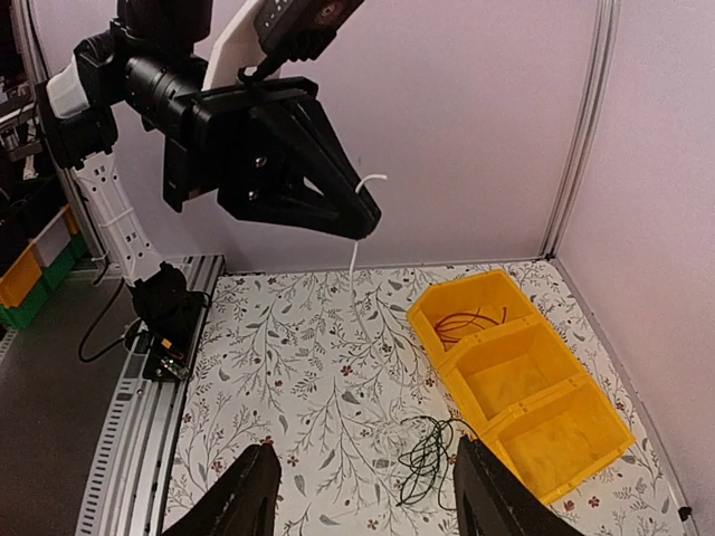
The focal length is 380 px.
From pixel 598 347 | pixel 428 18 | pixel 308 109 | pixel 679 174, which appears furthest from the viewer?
pixel 598 347

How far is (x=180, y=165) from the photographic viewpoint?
0.562ft

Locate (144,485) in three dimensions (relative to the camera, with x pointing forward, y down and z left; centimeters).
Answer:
(40.0, 29.7, 29.0)

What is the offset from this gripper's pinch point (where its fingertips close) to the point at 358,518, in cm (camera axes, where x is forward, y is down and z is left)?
(29.6, 25.2, 0.3)

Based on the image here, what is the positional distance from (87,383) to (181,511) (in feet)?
0.97

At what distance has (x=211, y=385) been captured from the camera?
1.758 ft

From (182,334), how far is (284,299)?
0.636ft

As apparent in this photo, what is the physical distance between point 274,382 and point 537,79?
676mm

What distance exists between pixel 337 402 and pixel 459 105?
0.52 m

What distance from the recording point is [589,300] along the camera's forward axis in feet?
2.20

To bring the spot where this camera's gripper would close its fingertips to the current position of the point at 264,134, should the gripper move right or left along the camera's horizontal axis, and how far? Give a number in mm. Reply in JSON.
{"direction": "left", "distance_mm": 46}

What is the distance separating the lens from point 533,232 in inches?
31.19

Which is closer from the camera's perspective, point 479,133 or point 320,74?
point 320,74

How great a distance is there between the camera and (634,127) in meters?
0.50

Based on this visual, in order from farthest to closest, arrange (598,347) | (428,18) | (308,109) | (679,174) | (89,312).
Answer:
(89,312) → (598,347) → (428,18) → (679,174) → (308,109)

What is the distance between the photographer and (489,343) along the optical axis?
0.51 metres

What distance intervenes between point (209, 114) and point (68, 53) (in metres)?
0.62

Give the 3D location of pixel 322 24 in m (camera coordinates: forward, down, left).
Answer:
(0.150, -0.111, 0.017)

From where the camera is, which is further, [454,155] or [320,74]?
[454,155]

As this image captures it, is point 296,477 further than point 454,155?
No

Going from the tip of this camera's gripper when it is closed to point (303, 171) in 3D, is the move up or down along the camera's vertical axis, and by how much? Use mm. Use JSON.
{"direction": "up", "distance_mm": 97}

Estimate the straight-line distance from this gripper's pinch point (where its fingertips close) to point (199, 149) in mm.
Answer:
146

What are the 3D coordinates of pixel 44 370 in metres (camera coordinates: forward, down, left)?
(0.523, 0.194, 0.586)

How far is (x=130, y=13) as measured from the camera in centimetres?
16.4

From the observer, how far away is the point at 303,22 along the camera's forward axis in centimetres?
14.1

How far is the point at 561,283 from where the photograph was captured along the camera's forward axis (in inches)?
27.82

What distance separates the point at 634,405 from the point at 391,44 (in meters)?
0.70
